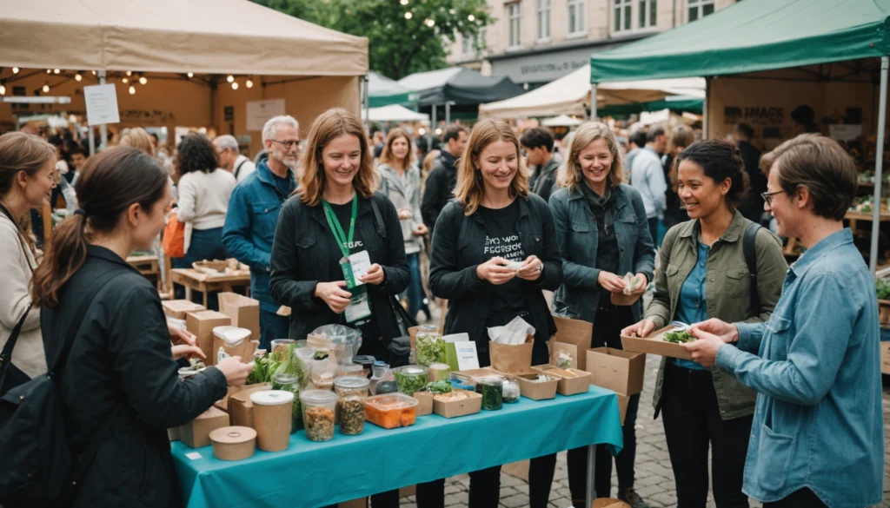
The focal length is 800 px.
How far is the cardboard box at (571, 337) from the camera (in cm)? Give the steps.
Edge pixels: (585, 321), (575, 368)
Physical size ~ 20.5 cm
Apparent size = sqrt((585 - 575)**2 + (368 - 321)**2) = 48 px
Distance from the camera = focal length * physical size / apparent size = 800 * 20.5 / 48 = 341.7 cm
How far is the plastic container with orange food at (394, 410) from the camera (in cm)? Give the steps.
Edge pixels: (364, 410), (416, 410)
Physical size ~ 17.1 cm
Apparent size = 416 - 364 = 52 px
Distance from the camera = focal length * physical size / apparent size = 800 * 17.1 / 52 = 263.1 cm
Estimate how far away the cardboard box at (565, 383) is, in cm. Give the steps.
Edge pixels: (532, 368), (591, 377)
Physical size ~ 22.5 cm
Apparent size = sqrt((591 - 532)**2 + (377 - 368)**2) = 60 px
Distance from the camera = focal length * physical size / apparent size = 800 * 22.5 / 60 = 300.0 cm
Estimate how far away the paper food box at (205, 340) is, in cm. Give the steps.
Edge pixels: (208, 309), (208, 365)
Physical size ~ 22.7 cm
Apparent size = 365 - 309 = 56 px
Distance from the camera = focal length * physical size / apparent size = 800 * 22.7 / 56 = 324.3 cm
